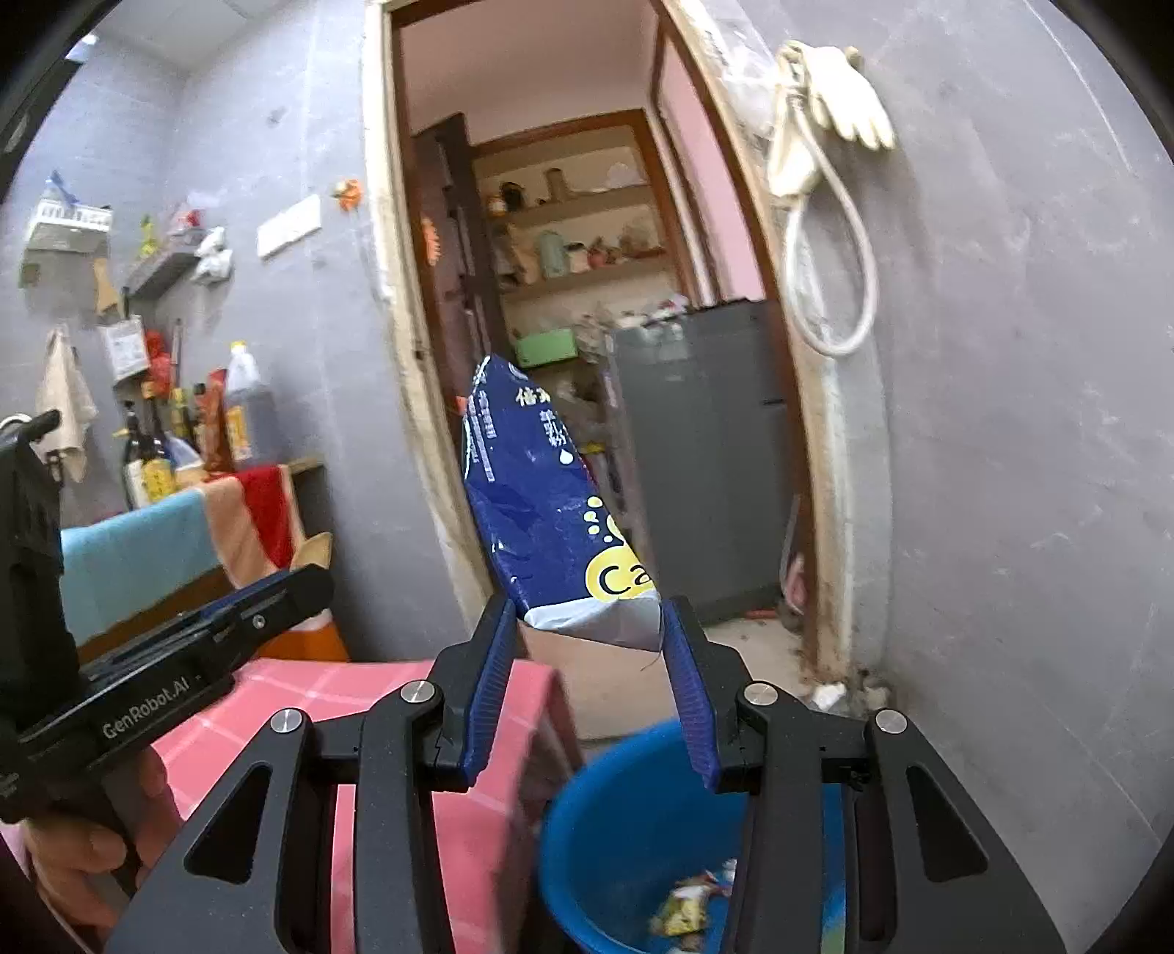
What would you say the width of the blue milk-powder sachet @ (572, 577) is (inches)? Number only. 1.6
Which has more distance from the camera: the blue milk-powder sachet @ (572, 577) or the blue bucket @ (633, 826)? blue bucket
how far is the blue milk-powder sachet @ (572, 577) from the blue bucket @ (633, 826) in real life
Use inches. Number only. 15.2
